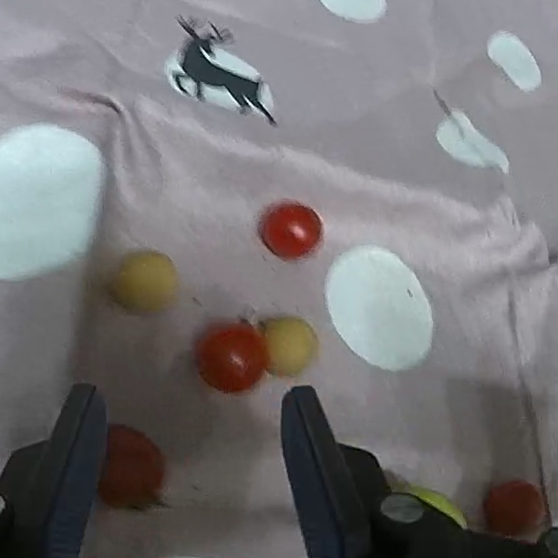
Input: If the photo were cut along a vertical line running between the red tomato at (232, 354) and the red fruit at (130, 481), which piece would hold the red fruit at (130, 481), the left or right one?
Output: left
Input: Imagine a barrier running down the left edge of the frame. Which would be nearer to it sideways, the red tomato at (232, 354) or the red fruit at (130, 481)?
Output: the red fruit
